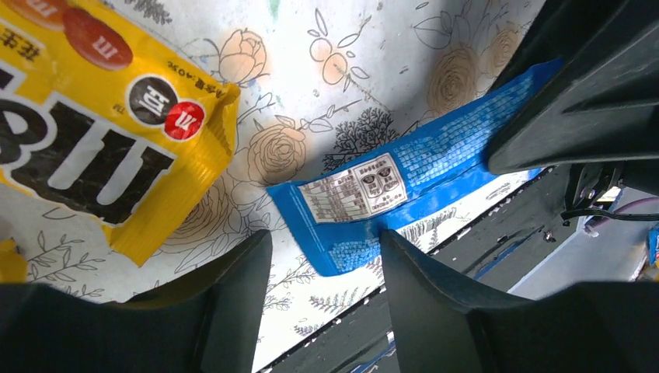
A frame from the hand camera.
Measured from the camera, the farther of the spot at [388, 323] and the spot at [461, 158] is the spot at [388, 323].
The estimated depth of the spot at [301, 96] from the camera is 13.5 centimetres.
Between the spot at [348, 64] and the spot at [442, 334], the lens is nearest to the spot at [442, 334].
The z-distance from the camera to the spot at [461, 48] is 17.3 centimetres.
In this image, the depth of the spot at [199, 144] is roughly 10.6 centimetres.
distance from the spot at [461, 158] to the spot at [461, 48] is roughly 7.0 centimetres
